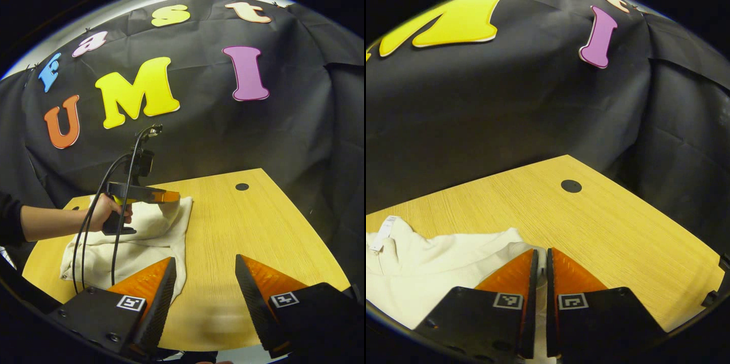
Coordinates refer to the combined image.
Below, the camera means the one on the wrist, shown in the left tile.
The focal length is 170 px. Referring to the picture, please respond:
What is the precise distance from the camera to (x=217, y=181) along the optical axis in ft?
2.32

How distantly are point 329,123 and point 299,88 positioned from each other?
0.24 meters

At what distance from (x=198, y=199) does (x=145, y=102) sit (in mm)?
496

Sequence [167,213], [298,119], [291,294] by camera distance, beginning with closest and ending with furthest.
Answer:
[291,294] < [167,213] < [298,119]

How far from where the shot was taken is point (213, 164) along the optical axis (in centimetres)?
72.8

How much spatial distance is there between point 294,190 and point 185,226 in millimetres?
618

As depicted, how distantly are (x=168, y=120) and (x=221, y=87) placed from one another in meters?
0.27

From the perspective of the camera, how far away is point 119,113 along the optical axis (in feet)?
2.02

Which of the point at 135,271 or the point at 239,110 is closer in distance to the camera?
the point at 135,271

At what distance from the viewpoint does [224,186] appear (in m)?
0.66

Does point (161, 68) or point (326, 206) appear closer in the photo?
point (161, 68)

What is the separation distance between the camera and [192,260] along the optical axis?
0.36 m

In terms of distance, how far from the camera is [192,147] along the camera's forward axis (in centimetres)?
68.5

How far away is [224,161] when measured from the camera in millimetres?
720

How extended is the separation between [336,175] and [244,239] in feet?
2.01

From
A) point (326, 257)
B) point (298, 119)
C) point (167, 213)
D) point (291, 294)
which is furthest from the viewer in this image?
point (298, 119)

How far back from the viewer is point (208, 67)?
19.14 inches

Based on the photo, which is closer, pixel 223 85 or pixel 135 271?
pixel 135 271

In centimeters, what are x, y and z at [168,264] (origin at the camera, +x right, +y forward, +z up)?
(-1.5, 13.3, -8.6)

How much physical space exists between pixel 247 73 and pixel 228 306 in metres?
0.83

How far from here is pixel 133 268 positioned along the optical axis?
34.2cm

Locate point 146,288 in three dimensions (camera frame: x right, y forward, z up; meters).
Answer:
(-0.029, 0.090, -0.084)

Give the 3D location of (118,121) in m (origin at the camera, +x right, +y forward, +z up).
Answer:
(-0.286, 0.633, 0.297)
